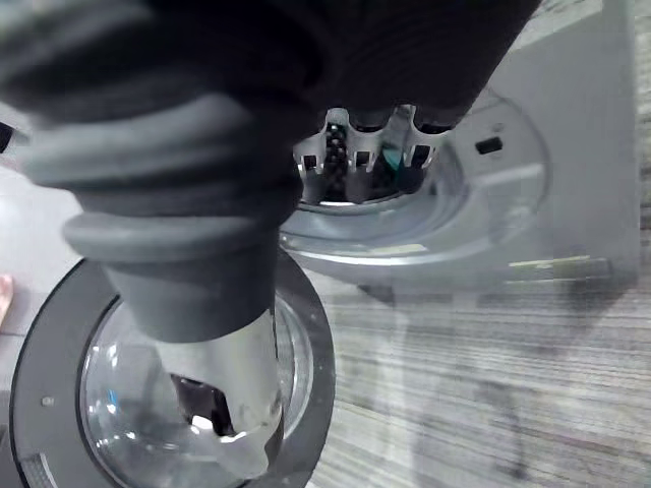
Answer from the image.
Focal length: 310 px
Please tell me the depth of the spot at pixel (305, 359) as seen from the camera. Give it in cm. 48.6 centimetres
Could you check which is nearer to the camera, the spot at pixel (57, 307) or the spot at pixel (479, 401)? the spot at pixel (57, 307)
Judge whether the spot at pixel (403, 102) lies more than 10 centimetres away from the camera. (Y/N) N
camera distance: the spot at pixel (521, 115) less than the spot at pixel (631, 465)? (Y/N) Y
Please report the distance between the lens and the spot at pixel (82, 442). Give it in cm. 29.4 centimetres
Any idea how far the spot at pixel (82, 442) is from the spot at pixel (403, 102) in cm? 40.0 centimetres
